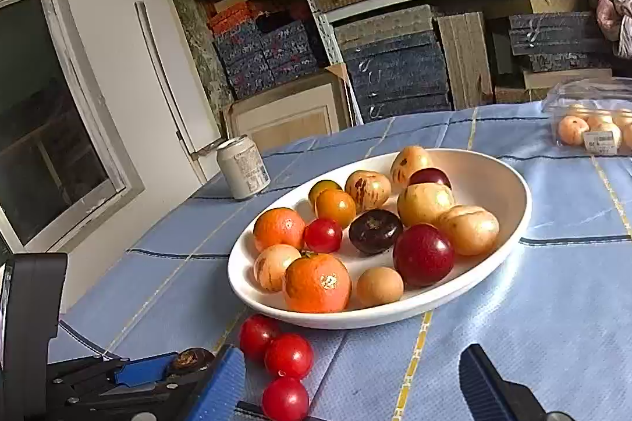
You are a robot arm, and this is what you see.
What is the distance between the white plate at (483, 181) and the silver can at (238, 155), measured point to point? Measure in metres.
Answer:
0.353 metres
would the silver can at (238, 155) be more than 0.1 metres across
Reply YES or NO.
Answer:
NO
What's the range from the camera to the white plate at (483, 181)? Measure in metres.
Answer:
0.311 metres
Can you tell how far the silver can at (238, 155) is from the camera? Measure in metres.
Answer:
0.495 metres
